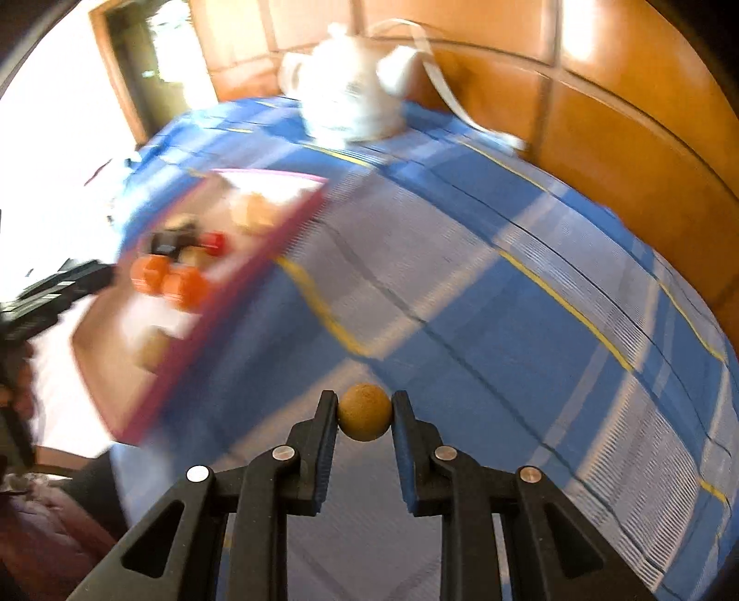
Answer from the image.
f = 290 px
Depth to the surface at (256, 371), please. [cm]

Maybe 18.3 cm.

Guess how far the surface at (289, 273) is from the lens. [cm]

About 21.0 cm.

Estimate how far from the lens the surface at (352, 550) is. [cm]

Maybe 12.7 cm.

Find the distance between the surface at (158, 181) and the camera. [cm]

Close to 43.3 cm.

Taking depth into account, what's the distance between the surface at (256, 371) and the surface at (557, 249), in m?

~0.292 m

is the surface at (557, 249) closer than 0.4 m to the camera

yes

